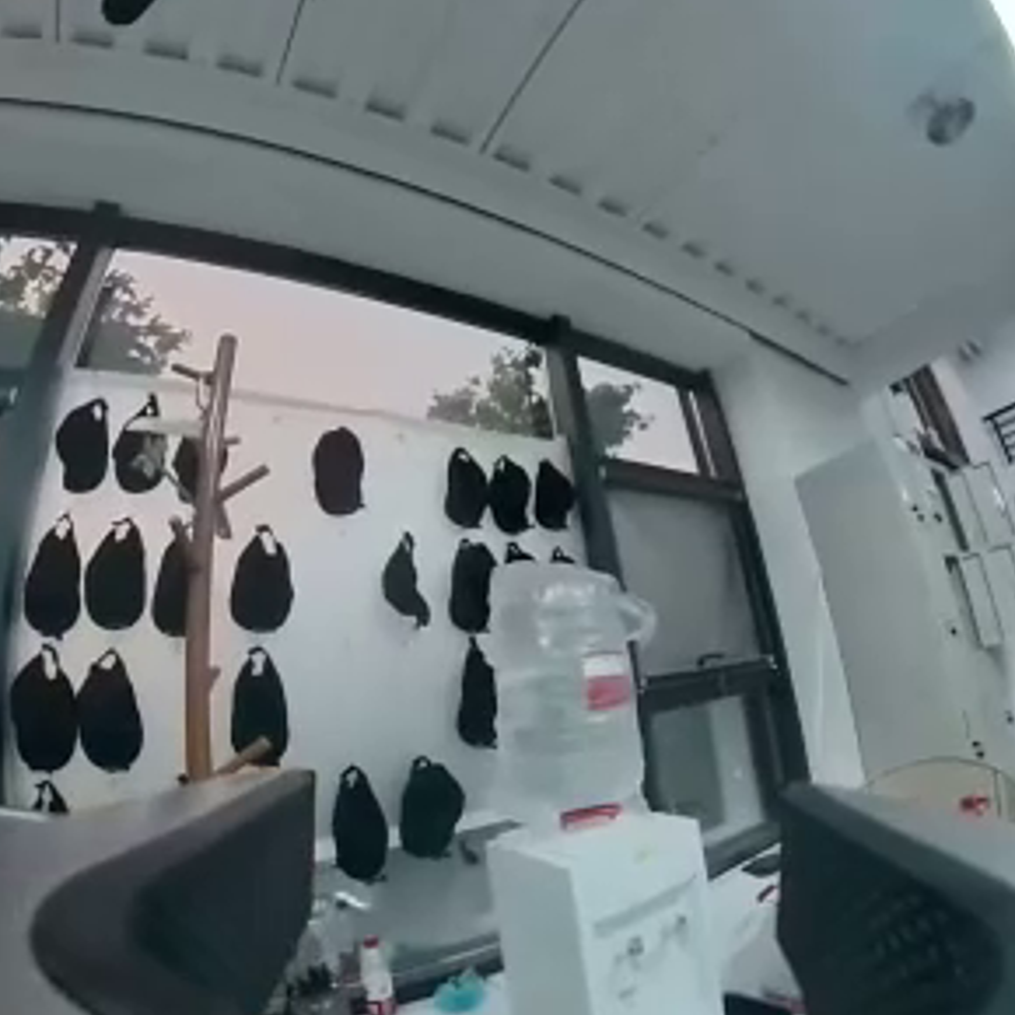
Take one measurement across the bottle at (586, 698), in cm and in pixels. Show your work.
True span: about 24.9 cm
Edge pixels: (498, 698), (635, 698)
Span in the image = 635 - 498 = 137 px
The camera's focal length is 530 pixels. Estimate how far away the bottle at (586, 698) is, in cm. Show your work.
Distance = focal length * true span / span in the image = 530 * 24.9 / 137 = 96.3 cm
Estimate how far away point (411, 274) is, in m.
1.794
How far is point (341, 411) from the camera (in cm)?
152.6
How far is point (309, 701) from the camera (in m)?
1.217
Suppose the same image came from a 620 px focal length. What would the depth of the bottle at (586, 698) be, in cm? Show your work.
Distance = focal length * true span / span in the image = 620 * 24.9 / 137 = 112.7 cm
